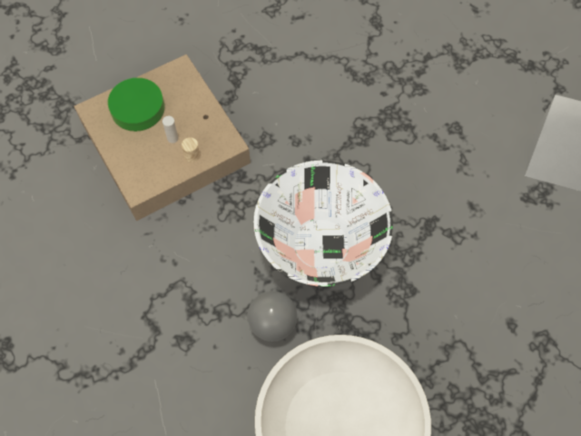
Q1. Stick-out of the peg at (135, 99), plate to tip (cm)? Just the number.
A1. 1.4

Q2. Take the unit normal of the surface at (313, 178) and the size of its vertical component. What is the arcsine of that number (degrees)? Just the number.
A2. 33

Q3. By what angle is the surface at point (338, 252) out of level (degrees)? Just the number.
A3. 0

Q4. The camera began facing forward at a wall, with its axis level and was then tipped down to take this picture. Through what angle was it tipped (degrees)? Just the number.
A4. 64

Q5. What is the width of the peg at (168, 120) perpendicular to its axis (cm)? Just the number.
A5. 1.1

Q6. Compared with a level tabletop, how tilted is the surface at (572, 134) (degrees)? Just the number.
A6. 54

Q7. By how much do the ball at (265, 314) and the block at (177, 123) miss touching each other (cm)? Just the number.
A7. 13.2

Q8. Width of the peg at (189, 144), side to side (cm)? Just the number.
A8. 1.5

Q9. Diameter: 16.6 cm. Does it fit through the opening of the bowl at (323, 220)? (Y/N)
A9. N

